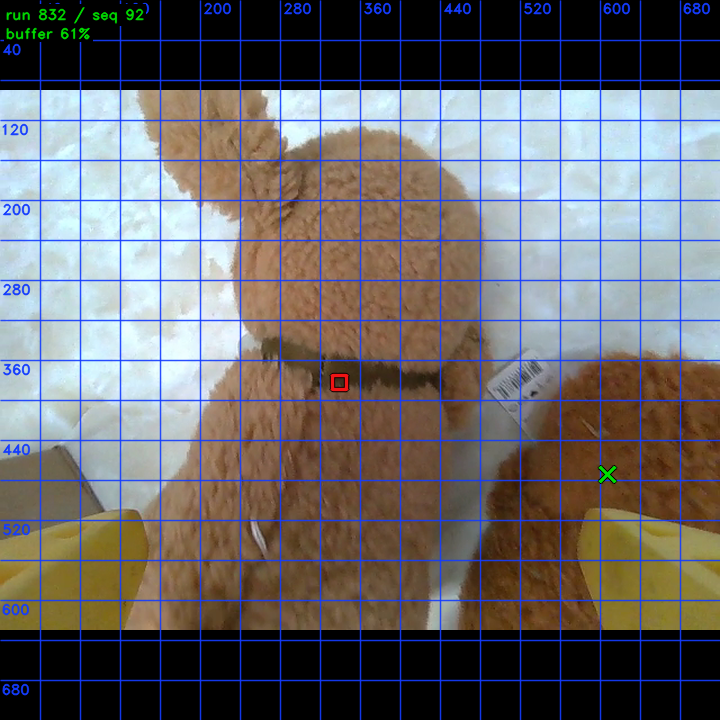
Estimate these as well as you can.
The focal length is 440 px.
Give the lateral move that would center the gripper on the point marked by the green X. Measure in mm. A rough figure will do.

90 mm right.

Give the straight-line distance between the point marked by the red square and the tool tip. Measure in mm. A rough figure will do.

76 mm.

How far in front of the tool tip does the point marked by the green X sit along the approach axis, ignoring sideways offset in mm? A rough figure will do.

57 mm.

